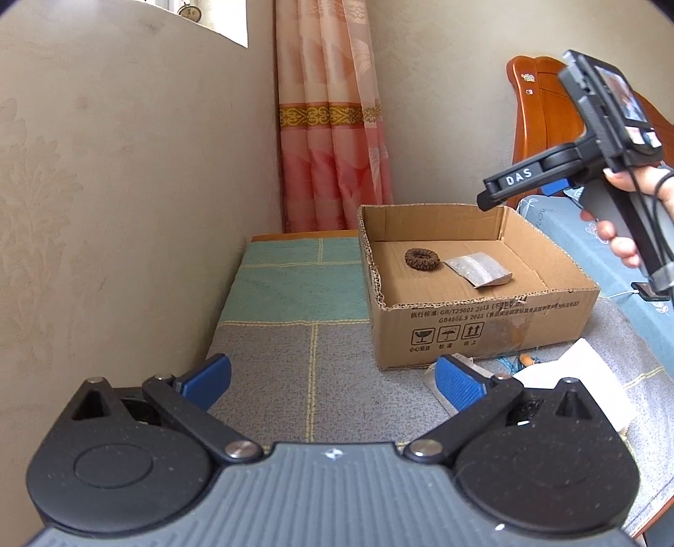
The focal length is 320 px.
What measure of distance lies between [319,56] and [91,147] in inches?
29.28

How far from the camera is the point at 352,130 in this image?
78.5cm

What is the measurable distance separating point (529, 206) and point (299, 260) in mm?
1010

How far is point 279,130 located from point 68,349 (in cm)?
82.9

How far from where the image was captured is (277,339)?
1.059 ft

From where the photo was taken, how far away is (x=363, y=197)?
0.89 metres

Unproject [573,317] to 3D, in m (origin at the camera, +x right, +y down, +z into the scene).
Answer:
(0.251, 0.037, 0.257)

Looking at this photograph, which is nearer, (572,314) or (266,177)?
(572,314)

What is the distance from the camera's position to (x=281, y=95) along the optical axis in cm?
72.1

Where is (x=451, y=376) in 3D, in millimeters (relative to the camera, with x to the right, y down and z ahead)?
(48, 39, 119)

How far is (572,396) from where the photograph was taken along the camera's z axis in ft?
0.24

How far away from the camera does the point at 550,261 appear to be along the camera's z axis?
1.101 ft

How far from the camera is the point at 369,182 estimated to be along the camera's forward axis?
87.9 cm

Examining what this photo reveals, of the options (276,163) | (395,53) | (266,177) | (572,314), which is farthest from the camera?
(395,53)

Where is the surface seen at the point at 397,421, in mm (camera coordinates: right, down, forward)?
(53, 114, 237)

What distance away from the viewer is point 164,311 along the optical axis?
251 mm

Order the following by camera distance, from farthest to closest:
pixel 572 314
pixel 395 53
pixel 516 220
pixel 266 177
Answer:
1. pixel 395 53
2. pixel 266 177
3. pixel 516 220
4. pixel 572 314

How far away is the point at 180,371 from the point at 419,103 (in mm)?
1228

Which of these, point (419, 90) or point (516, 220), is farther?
point (419, 90)

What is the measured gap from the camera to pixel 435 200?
4.216ft

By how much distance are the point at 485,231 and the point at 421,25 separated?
3.346ft

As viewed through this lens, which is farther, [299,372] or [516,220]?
[516,220]

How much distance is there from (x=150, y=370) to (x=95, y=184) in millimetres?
151
